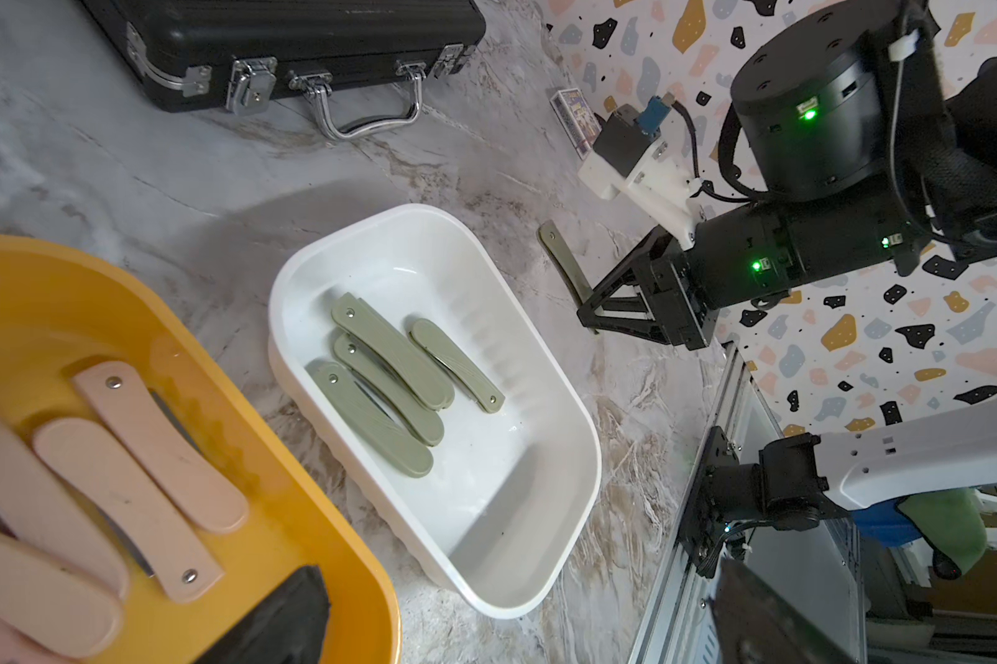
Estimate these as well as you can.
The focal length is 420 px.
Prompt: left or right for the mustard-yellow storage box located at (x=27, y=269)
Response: I'm going with left.

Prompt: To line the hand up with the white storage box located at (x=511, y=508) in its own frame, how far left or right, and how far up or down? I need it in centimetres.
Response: In the gripper's own frame, pointing the fingers straight at the white storage box located at (x=511, y=508) calls for a shift of 0.7 cm left and 17.3 cm down.

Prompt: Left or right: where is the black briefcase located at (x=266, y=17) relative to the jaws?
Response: It's left for the black briefcase located at (x=266, y=17).

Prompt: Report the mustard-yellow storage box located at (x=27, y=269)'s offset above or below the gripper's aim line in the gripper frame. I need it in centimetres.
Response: The up/down move of the end effector in its own frame that lines it up with the mustard-yellow storage box located at (x=27, y=269) is 4.0 cm up.

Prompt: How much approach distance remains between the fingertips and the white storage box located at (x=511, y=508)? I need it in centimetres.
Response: The white storage box located at (x=511, y=508) is 18.3 cm ahead.

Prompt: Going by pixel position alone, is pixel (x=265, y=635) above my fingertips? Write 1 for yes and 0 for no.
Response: 0.

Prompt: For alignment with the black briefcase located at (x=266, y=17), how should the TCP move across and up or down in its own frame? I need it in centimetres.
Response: In the tool frame, pointing the fingers straight at the black briefcase located at (x=266, y=17) calls for a shift of 15.2 cm left and 14.0 cm up.

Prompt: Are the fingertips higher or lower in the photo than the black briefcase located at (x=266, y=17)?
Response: The fingertips are lower in the photo.

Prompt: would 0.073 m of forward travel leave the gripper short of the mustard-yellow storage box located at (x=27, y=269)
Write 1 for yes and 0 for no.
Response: 1

